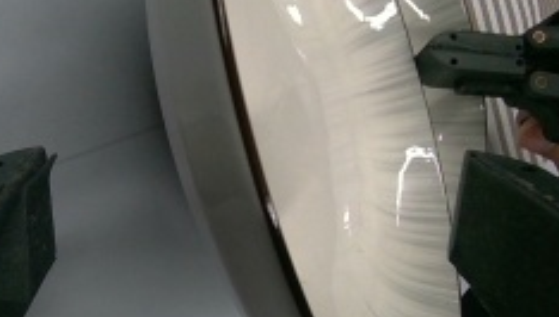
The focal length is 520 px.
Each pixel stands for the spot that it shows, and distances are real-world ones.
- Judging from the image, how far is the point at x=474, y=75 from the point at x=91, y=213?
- 0.162 m
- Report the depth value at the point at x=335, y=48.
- 0.218 m
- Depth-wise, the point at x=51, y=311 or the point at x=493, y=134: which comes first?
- the point at x=51, y=311
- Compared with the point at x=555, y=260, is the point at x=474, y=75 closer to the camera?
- no
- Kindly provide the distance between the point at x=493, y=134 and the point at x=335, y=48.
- 0.200 m
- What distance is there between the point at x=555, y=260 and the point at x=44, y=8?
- 0.138 m
